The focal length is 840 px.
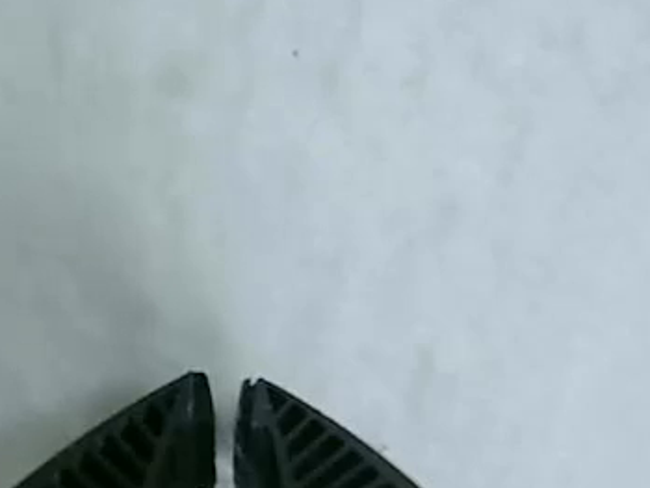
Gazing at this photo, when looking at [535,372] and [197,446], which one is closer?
[197,446]

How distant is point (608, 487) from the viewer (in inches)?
7.00

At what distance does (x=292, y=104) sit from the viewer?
5.85 inches

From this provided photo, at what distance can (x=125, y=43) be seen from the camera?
13.5cm

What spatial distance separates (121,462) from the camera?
110mm

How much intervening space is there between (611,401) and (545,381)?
0.67 inches

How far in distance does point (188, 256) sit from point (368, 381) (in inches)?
1.66

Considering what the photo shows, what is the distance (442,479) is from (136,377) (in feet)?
0.208

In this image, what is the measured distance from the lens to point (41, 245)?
0.131 m

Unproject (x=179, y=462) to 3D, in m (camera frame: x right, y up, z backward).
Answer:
(-0.020, -0.031, -0.116)

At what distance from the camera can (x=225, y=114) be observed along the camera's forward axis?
144mm

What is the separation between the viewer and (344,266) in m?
0.153

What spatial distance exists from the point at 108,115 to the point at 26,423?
2.06 inches

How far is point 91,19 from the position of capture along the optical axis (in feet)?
0.436

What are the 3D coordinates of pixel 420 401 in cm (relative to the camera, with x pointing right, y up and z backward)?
(1.8, -3.0, -15.9)

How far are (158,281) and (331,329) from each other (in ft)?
0.108

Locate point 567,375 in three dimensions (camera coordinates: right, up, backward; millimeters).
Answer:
(48, -26, -171)

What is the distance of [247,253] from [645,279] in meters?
0.084

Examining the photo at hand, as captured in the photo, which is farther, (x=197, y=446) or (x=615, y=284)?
(x=615, y=284)

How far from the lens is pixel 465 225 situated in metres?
0.162
